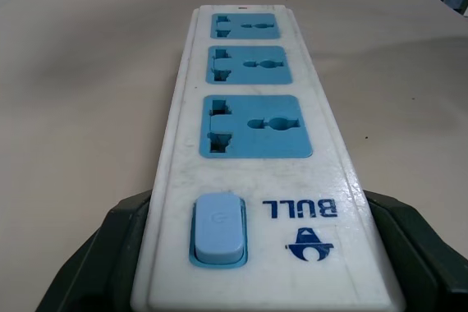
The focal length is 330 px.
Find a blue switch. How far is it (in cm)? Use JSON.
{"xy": [218, 229], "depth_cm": 7.0}
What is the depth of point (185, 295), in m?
0.063
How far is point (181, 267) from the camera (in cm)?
6.7
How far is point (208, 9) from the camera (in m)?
0.181
